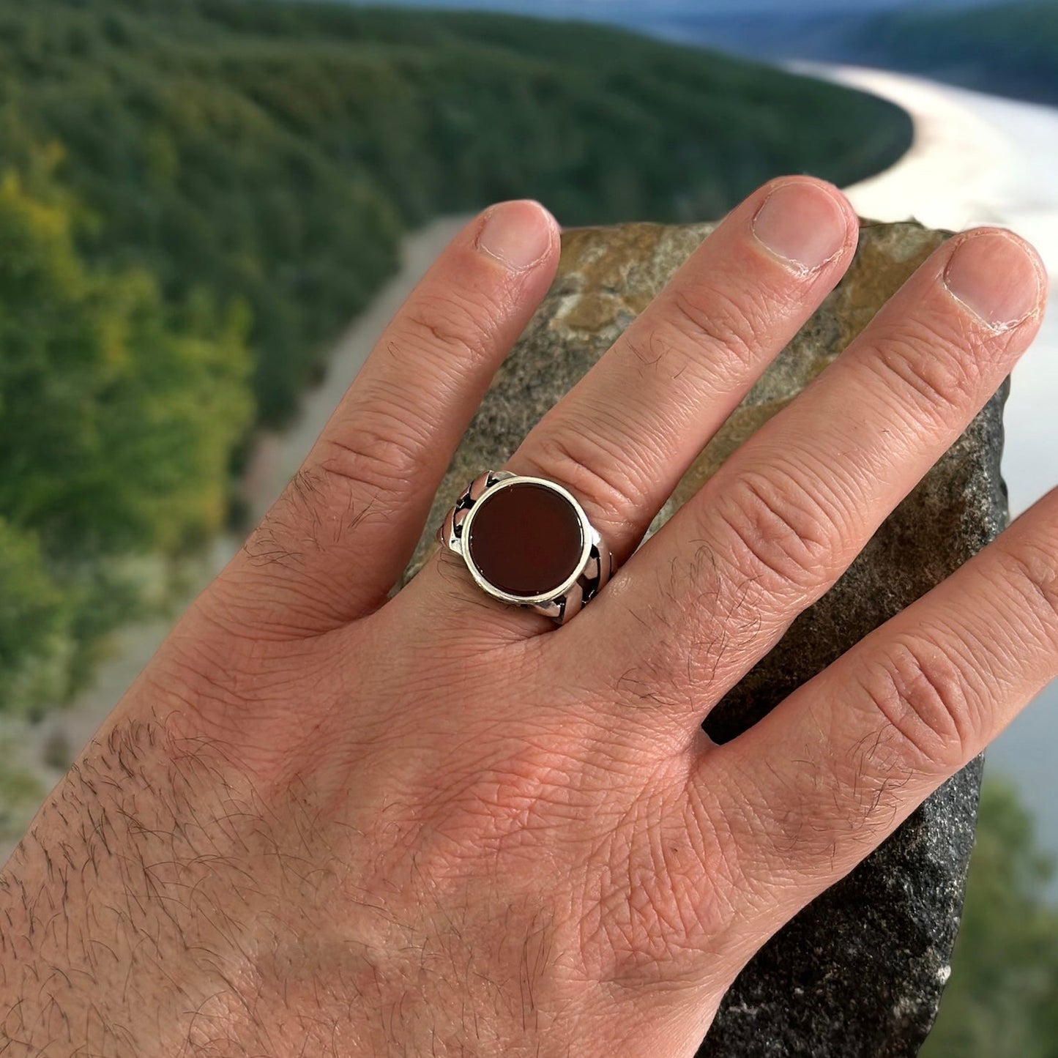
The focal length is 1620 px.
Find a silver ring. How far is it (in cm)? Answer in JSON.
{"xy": [528, 544], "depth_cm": 24.0}
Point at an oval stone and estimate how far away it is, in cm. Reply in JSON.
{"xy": [526, 539], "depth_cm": 24.0}
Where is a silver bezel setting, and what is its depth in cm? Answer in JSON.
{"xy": [558, 589], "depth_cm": 24.0}
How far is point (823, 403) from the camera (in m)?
0.241
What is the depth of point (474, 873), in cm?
23.5
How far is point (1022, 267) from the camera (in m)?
0.238
